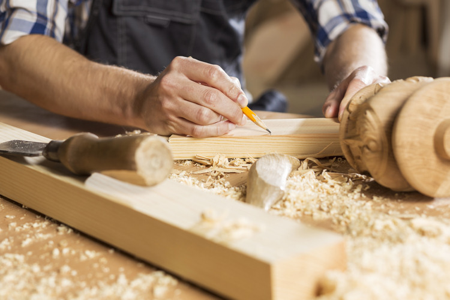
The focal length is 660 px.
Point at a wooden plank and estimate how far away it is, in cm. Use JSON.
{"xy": [266, 143], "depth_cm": 66.8}
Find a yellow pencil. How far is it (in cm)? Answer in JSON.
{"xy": [254, 118], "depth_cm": 67.9}
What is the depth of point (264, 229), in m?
0.473
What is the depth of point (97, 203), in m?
0.523
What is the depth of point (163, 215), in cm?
49.0
